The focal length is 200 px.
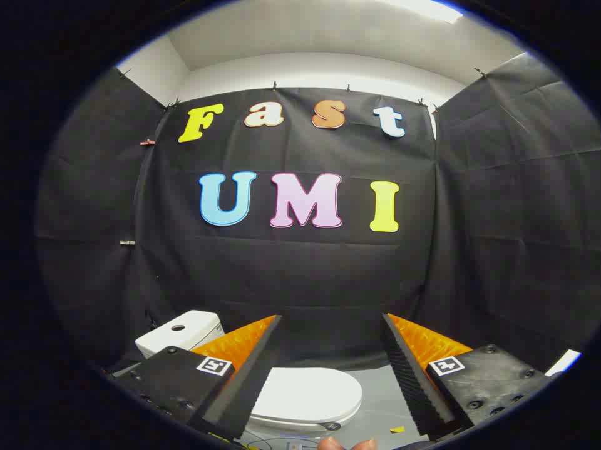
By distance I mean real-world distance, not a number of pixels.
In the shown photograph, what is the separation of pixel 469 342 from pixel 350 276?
2.404 feet

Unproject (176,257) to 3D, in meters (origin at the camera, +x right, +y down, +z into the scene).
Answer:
(-0.725, 0.200, 1.010)

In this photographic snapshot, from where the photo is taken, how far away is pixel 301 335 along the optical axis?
0.96 meters

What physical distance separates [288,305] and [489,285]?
3.135 ft

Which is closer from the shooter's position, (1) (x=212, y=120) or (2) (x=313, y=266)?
(2) (x=313, y=266)

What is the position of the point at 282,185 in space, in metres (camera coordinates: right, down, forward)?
(-0.094, -0.229, 1.017)

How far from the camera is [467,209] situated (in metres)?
0.74

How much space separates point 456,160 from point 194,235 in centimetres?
149.6

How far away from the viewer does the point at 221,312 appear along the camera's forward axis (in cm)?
98.9

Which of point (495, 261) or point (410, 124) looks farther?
point (410, 124)

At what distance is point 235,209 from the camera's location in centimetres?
101.2

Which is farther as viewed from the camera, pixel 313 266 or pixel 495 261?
pixel 313 266

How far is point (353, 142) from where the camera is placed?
1033mm

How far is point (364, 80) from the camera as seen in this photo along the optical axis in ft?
3.61

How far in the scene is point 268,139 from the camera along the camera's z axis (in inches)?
41.33

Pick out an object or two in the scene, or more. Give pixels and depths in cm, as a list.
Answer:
- tank (179,330): 47.4 cm

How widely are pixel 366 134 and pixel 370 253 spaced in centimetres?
77.8

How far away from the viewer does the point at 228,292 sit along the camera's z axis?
98.7 centimetres
